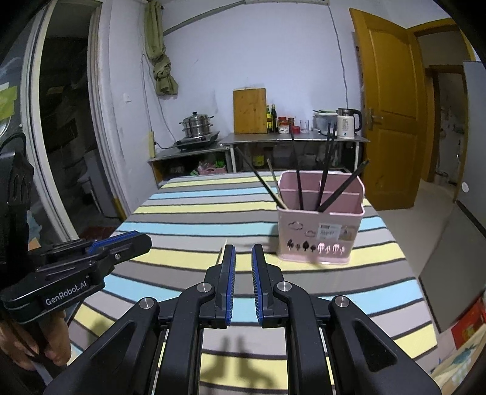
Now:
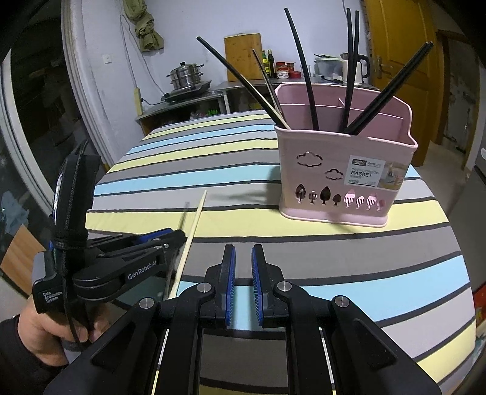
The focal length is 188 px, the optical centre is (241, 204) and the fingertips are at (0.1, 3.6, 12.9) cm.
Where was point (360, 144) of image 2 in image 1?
[324, 217]
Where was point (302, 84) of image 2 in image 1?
[295, 172]
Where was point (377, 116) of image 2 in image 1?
[341, 195]
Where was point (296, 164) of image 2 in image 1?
[288, 228]
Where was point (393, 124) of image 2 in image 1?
[352, 198]
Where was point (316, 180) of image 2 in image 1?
[300, 237]
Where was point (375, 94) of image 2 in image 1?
[343, 178]
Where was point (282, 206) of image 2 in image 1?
[278, 252]
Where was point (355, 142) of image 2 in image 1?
[321, 216]
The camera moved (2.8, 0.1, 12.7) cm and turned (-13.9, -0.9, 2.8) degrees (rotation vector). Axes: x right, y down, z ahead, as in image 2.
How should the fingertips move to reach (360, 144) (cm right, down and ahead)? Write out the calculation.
Same point in image 1: (324, 217)
Lens distortion: too large to triangulate
Estimated depth ≈ 13.0 cm
Right of the camera ≈ 10.1 cm
Down from the camera ≈ -5.1 cm
From the fingertips = (right, down, depth) - fingertips = (10.1, -5.1, 13.0) - (0.1, 3.6, 12.9) = (10.0, -8.7, 0.1) cm
Is that point where the fingertips would close? no
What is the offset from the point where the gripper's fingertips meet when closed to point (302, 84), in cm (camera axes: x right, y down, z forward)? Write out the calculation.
Same point in image 1: (295, 172)
Lens distortion: too large to triangulate
Estimated depth ≈ 18.6 cm
Right of the camera ≈ 7.5 cm
Down from the camera ≈ -14.7 cm
From the fingertips = (right, down, depth) - fingertips = (7.5, -14.7, 18.6) - (0.1, 3.6, 12.9) = (7.4, -18.3, 5.7) cm
Is that point where the fingertips would close? no
